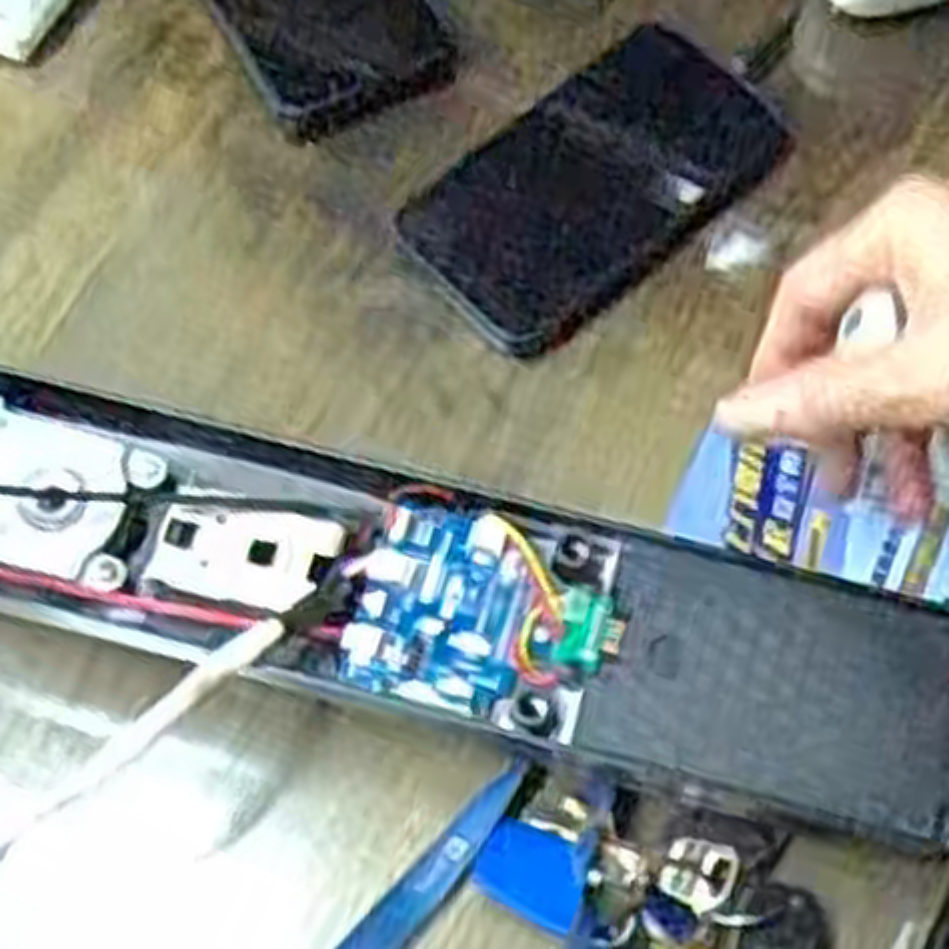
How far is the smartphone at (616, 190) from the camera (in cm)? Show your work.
Edge pixels: (454, 298), (736, 75)
Physical size across the line of sight: about 13.3 cm
Apparent size = sqrt((736 - 454)^2 + (298 - 75)^2) = 360 px
Focal length: about 1580 px
Depth = focal length * physical size / apparent size = 1580 * 13.3 / 360 = 58.4 cm
